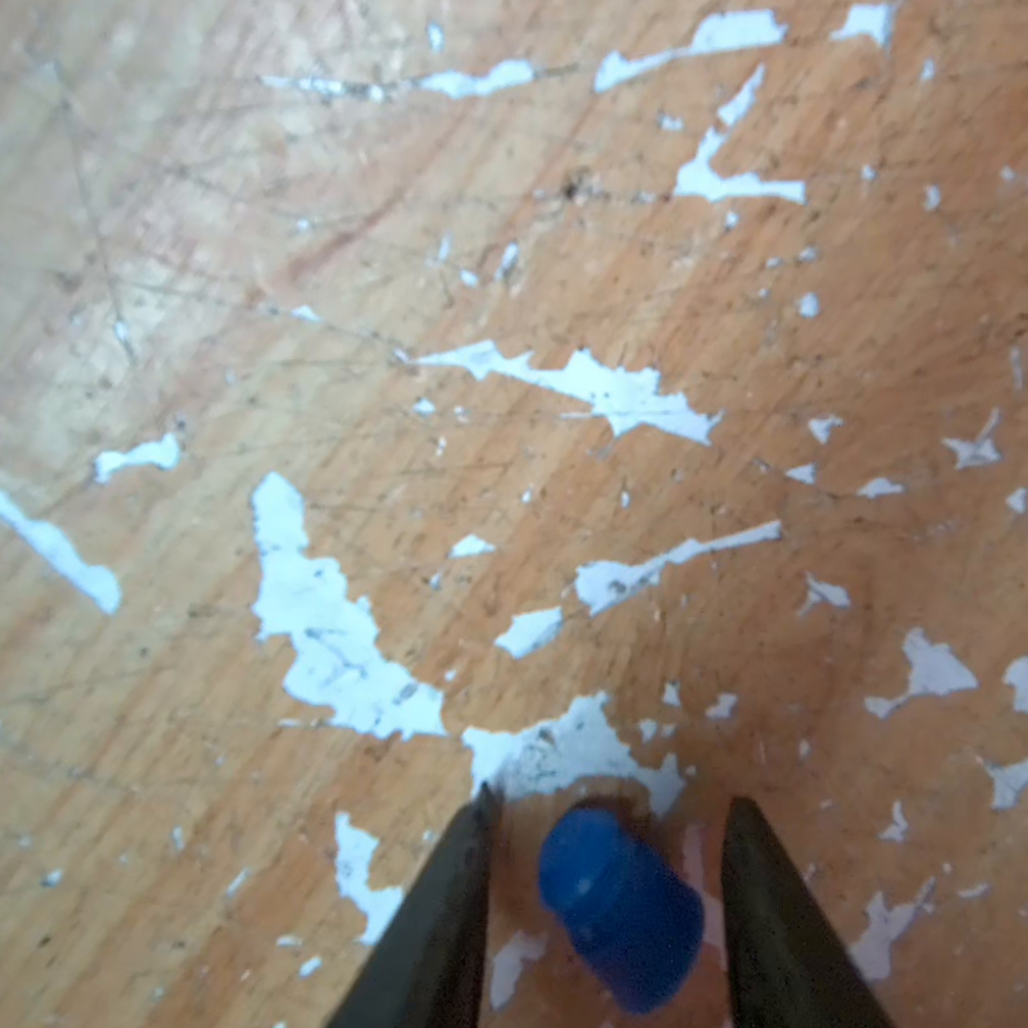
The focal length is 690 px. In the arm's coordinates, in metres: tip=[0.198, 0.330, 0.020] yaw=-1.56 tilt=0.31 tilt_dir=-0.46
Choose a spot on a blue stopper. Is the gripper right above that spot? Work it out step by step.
Blue stopper: at (618, 902)
Where the gripper would land: (613, 839)
Error right in the image: about -0.001 m
Error up in the image: about -0.002 m
Image right, in the arm's axes = (cos(yaw), sin(yaw)) = (cos(-1.56), sin(-1.56)) = (0.011, -1.000)
Image up, in the arm's axes = (-sin(yaw), cos(yaw)) = (1.000, 0.011)
Move = error right * image right + error up * image up = -0.001 * (0.011, -1.000) + (-0.002) * (1.000, 0.011) = (-0.002, 0.001) m
Goal = tip + move = (0.198, 0.330) + (-0.002, 0.001) = (0.196, 0.331) m
Length of the move = sqrt((-0.002)^2 + 0.001^2) = 0.002 m
Lined up (within 0.02 m)? 0.002 < 0.02, so yes
